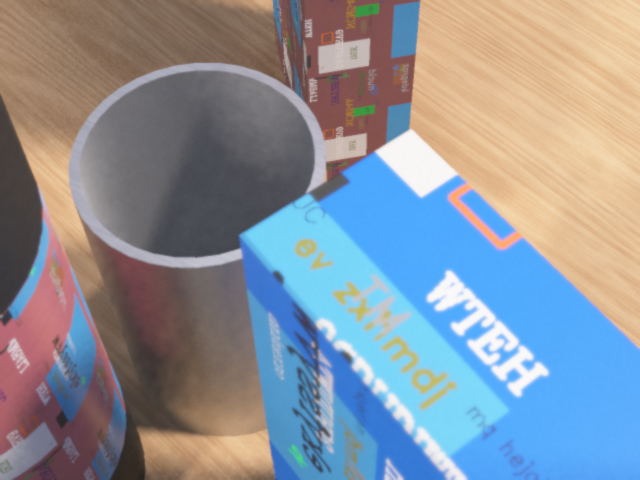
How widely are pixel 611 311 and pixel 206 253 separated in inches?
6.04

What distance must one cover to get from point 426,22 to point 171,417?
0.716 feet

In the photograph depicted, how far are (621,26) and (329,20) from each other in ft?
0.601

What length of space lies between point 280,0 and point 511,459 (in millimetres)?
284

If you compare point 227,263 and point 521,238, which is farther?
point 227,263

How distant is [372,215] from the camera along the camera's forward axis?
7.65 inches

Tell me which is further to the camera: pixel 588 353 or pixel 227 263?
pixel 227 263

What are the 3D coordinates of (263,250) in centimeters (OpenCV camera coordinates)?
(-1.0, 0.2, 19.1)

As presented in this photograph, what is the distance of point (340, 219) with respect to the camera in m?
0.194

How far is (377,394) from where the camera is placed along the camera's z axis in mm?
175

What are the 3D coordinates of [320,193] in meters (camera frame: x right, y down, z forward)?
(0.000, -0.009, 0.197)

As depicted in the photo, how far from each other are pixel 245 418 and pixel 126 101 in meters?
0.117

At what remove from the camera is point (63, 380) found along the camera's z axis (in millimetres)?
264

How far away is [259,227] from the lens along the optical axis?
0.193 m

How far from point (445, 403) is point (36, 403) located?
4.82 inches

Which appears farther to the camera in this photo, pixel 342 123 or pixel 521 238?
pixel 342 123

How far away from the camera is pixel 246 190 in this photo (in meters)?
0.361

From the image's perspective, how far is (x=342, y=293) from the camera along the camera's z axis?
18.5 cm

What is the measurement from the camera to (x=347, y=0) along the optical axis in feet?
1.129

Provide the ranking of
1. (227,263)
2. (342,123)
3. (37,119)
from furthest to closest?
(37,119) → (342,123) → (227,263)

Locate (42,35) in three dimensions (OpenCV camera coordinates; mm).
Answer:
(-126, -93, 477)

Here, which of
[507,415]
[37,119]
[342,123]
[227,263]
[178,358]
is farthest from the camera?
[37,119]

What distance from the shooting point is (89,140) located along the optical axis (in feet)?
0.988
